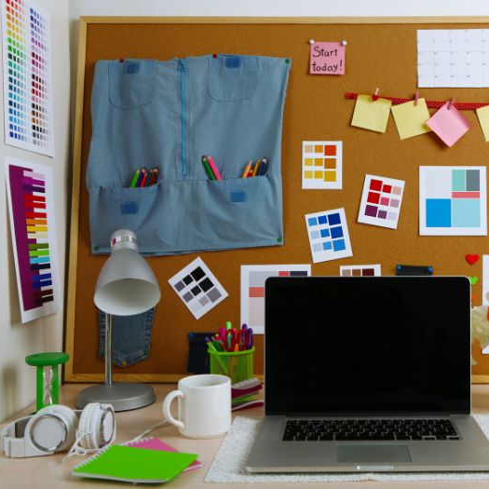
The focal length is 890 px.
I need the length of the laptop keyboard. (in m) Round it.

Roughly 0.3 metres at its longest.

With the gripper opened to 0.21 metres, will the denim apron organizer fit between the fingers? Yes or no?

no

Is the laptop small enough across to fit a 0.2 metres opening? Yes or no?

no

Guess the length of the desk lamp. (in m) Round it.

Estimated 0.3 metres.

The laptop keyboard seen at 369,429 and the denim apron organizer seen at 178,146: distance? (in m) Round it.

Approximately 0.7 metres.

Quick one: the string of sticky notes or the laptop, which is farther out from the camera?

My answer is the string of sticky notes.

